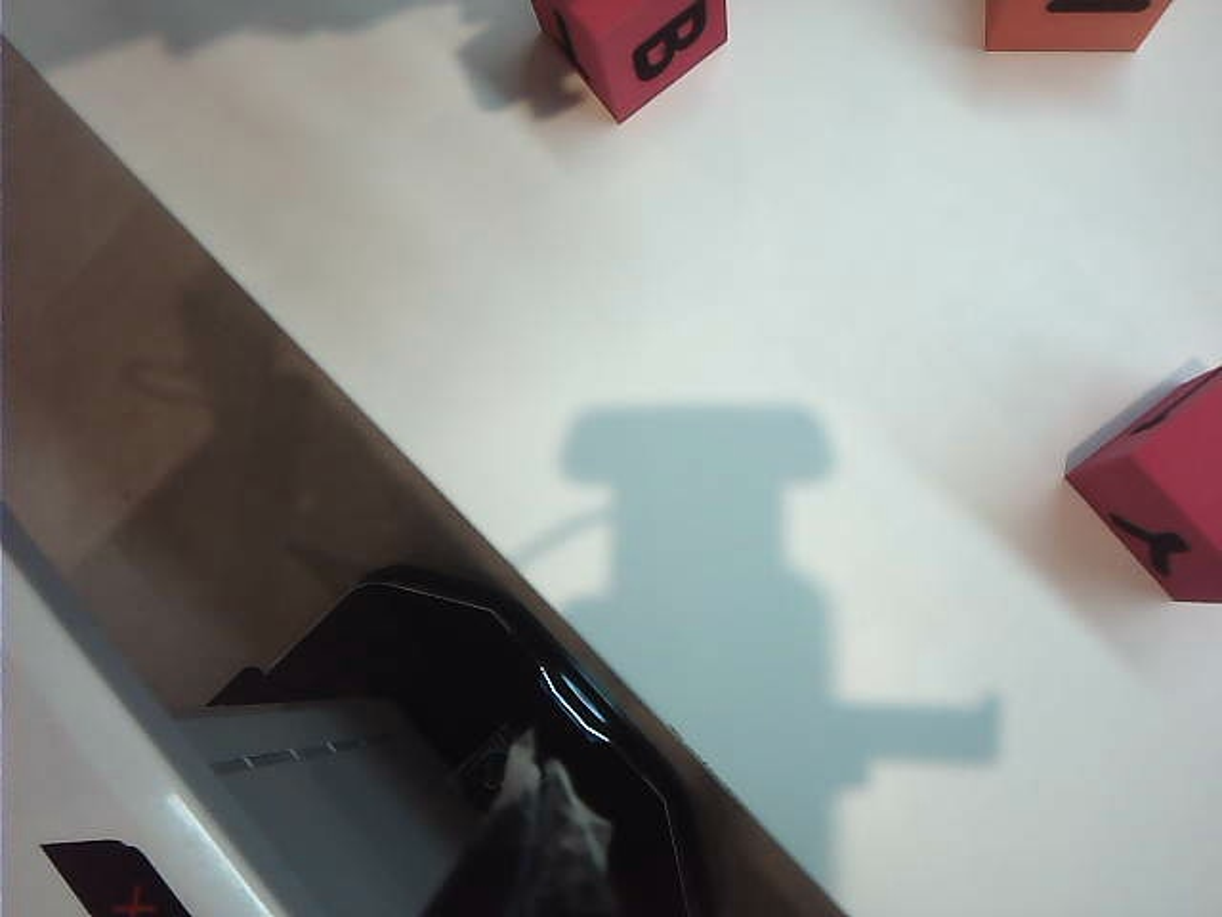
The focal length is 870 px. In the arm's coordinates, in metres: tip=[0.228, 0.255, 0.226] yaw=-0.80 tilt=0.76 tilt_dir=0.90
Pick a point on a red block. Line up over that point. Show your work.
Red block: at (1152, 482)
Where the gripper would land: (673, 687)
Error right in the picture ≈ 0.132 m
Error up in the picture ≈ 0.060 m
Picture right, in the arm's axes = (cos(yaw), sin(yaw)) = (cos(-0.80), sin(-0.80)) = (0.697, -0.717)
Picture up, in the arm's axes = (-sin(yaw), cos(yaw)) = (0.717, 0.697)
Move = error right * picture right + error up * picture up = 0.132 * (0.697, -0.717) + 0.060 * (0.717, 0.697) = (0.135, -0.053) m
Goal = tip + move = (0.228, 0.255) + (0.135, -0.053) = (0.363, 0.202) m
Length of the move = sqrt(0.135^2 + (-0.053)^2) = 0.145 m
Lined up already (within 0.02 m)? 0.145 >= 0.02, so no
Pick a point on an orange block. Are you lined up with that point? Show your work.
Orange block: at (1110, 33)
Where the gripper would land: (673, 687)
Error right in the picture ≈ 0.146 m
Error up in the picture ≈ 0.216 m
Picture right, in the arm's axes = (cos(yaw), sin(yaw)) = (cos(-0.80), sin(-0.80)) = (0.697, -0.717)
Picture up, in the arm's axes = (-sin(yaw), cos(yaw)) = (0.717, 0.697)
Move = error right * picture right + error up * picture up = 0.146 * (0.697, -0.717) + 0.216 * (0.717, 0.697) = (0.257, 0.046) m
Goal = tip + move = (0.228, 0.255) + (0.257, 0.046) = (0.485, 0.301) m
Length of the move = sqrt(0.257^2 + 0.046^2) = 0.261 m
Lined up (within 0.02 m)? 0.261 >= 0.02, so no
